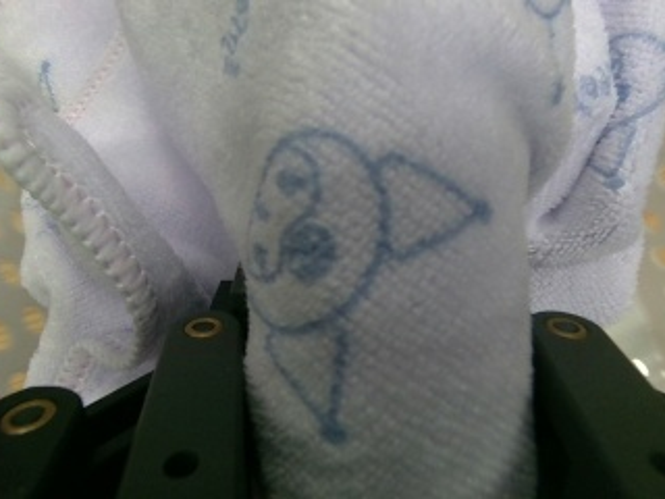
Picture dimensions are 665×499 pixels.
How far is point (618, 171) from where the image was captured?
10.2cm

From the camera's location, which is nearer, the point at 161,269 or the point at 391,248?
the point at 391,248

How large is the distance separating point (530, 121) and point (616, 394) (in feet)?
0.135

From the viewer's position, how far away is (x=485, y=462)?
0.217 ft

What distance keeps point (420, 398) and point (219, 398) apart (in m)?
0.028

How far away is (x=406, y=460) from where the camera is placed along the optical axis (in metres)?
0.064

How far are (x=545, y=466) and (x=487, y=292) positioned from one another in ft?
0.097

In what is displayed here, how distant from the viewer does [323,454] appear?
0.064 m

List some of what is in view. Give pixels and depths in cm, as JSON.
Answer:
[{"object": "cloth", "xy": [370, 208], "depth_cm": 6.0}]

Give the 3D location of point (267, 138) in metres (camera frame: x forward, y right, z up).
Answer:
(0.062, -0.009, 0.015)

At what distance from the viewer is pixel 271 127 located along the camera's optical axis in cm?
6.1

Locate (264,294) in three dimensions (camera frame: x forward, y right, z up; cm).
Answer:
(6.5, -1.0, -0.7)

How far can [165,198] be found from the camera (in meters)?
0.098

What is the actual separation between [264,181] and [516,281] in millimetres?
39

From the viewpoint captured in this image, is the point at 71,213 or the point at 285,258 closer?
the point at 285,258

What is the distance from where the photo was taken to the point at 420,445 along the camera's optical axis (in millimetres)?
64

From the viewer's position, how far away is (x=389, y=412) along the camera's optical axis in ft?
0.207
